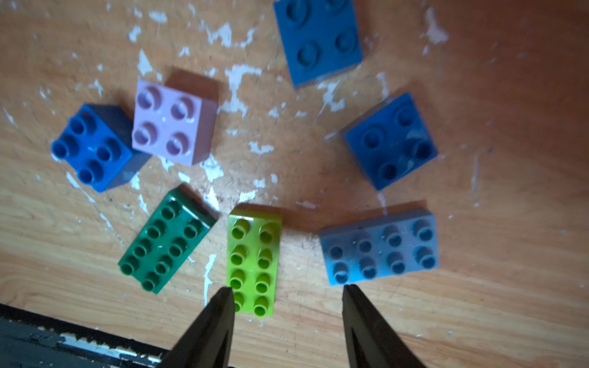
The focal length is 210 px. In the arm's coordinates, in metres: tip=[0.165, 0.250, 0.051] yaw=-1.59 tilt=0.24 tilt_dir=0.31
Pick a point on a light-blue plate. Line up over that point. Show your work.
Light-blue plate: pixel (379, 251)
Where the gripper would land: (294, 247)
Error right in the image ≈ 0.050 m
Error up in the image ≈ 0.005 m
Image right, in the arm's axes = (cos(yaw), sin(yaw)) = (cos(-1.59), sin(-1.59)) = (-0.019, -1.000)
Image up, in the arm's axes = (-sin(yaw), cos(yaw)) = (1.000, -0.019)
Move = error right × image right + error up × image up = 0.050 × (-0.019, -1.000) + 0.005 × (1.000, -0.019) = (0.004, -0.050) m
New position = tip + move = (0.165, 0.250) + (0.004, -0.050) = (0.169, 0.200) m
Length of the move = √(0.004² + (-0.050)²) = 0.050 m
Lined up before the move (within 0.02 m)? 0.050 ≥ 0.02, so no
